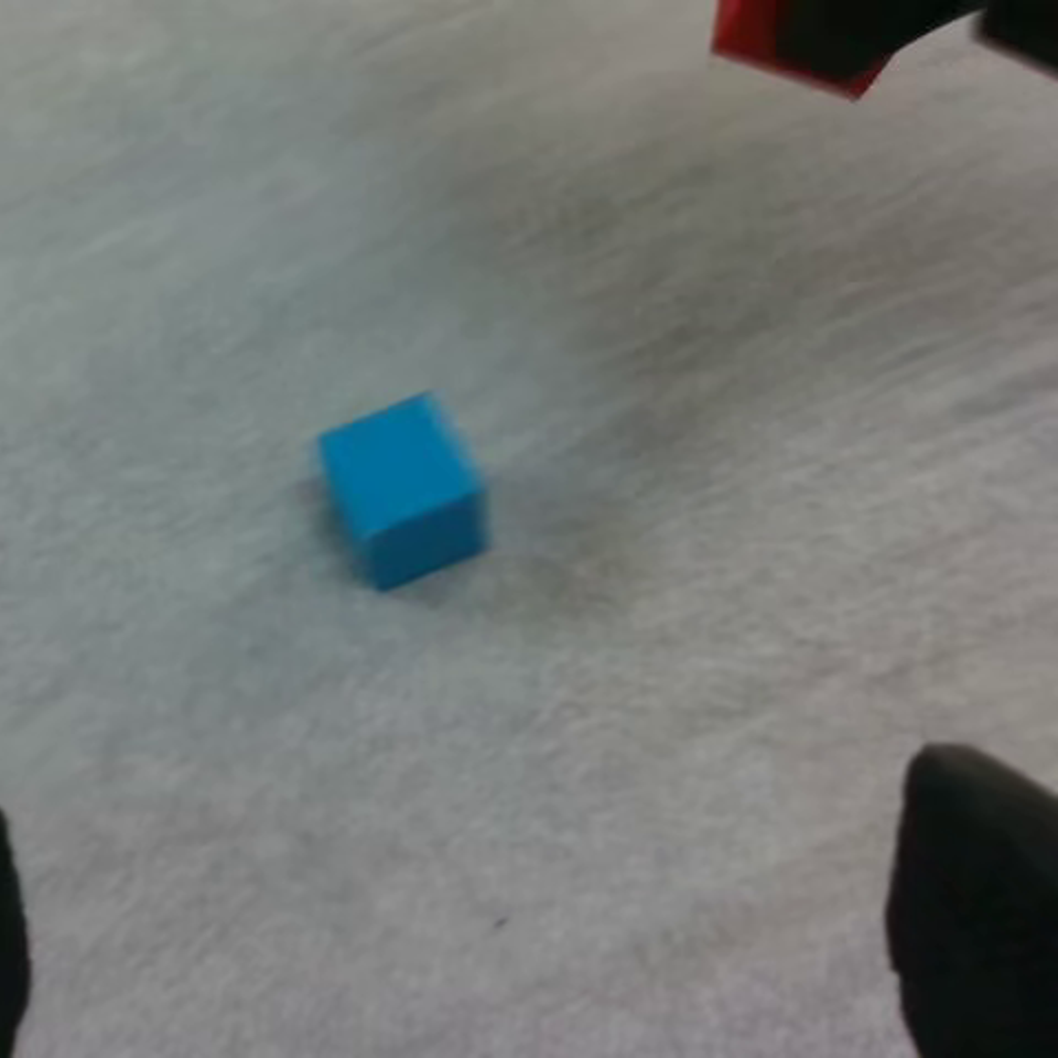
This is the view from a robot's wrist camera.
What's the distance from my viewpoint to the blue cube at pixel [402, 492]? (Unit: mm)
348

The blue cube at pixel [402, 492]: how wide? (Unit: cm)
3.8

